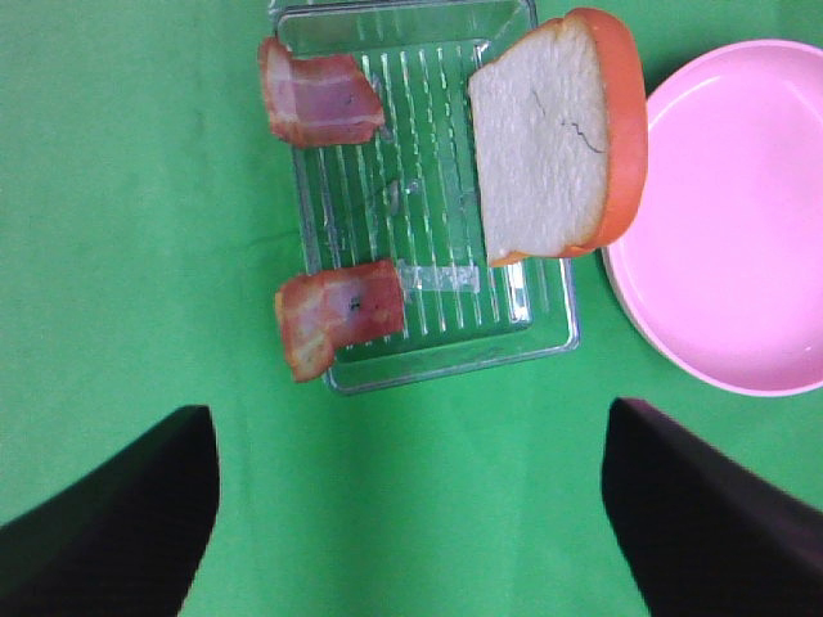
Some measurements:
1. What's the approach-axis offset to the pink plate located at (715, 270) from the fingertips? Use millimetres. Answer in a sentence.
Depth-wise, along the approach, the pink plate lies in front of the fingers by 267 millimetres.
2. What is the remaining forward travel for the fingers to reach the bacon located at (322, 99)? Use millimetres. Answer in a sentence.
Along the gripper's pointing direction, the bacon located at (322, 99) lies ahead of the fingertips by 260 millimetres.
3. Work out how much the end effector should move sideways and vertically to point at the bacon located at (322, 99). Use millimetres. Answer in a sentence.
To line the gripper up with the bacon located at (322, 99), it should move 44 millimetres to the left and 41 millimetres up.
4. how much do we shift the wrist sideways to center the fingers on the pink plate
Use millimetres. Answer in a sentence.
Laterally, the pink plate lies away from the gripper tips by 193 millimetres to the right.
